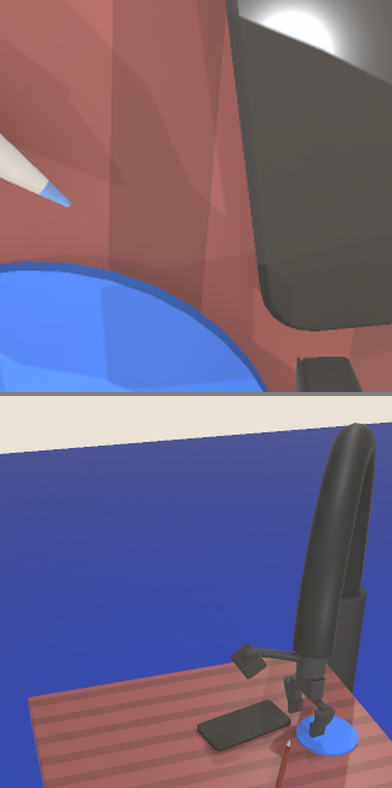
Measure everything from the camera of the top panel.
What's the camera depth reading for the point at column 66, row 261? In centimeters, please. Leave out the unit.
15.9
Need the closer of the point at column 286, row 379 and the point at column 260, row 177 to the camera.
point at column 260, row 177
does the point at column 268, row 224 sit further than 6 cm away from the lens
yes
